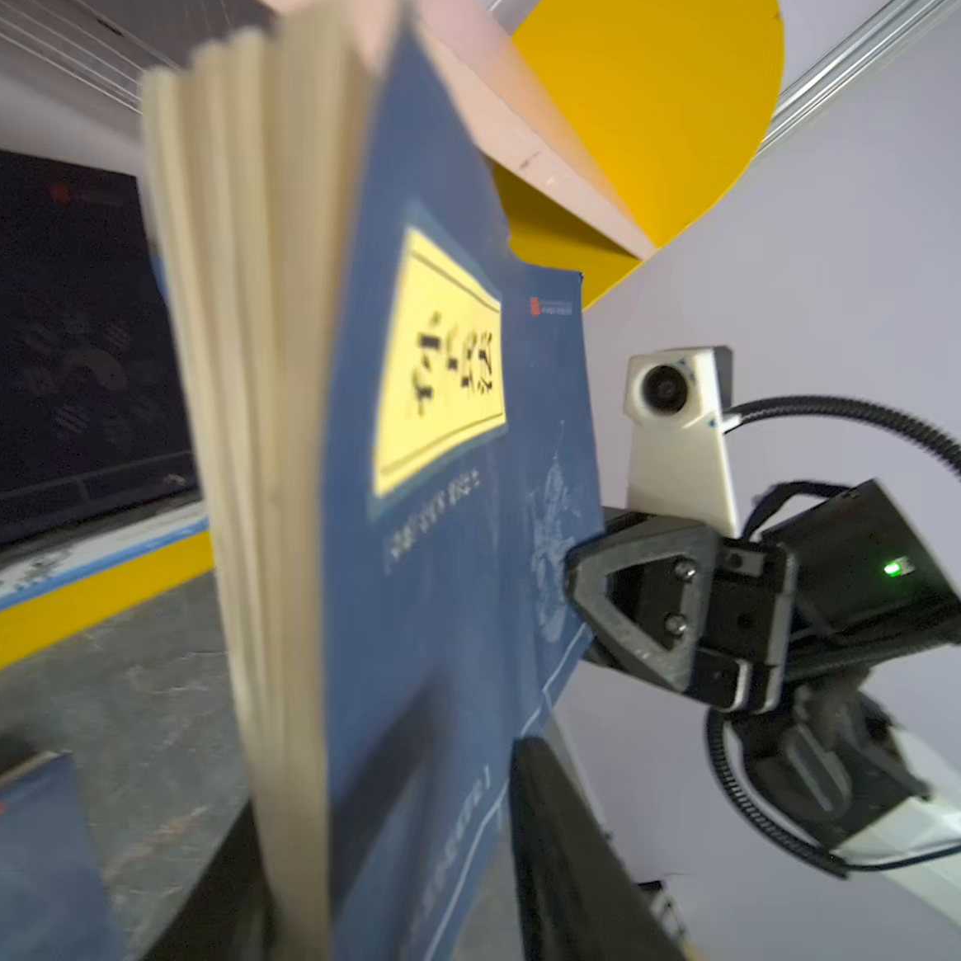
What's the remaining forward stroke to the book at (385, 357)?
0.010 metres
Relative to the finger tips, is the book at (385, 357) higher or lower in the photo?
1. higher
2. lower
1
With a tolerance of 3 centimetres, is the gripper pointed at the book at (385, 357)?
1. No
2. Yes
1
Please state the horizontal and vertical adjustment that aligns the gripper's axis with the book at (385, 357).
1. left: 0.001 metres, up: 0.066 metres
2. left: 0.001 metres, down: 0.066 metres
1
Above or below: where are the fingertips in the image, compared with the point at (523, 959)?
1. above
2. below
1
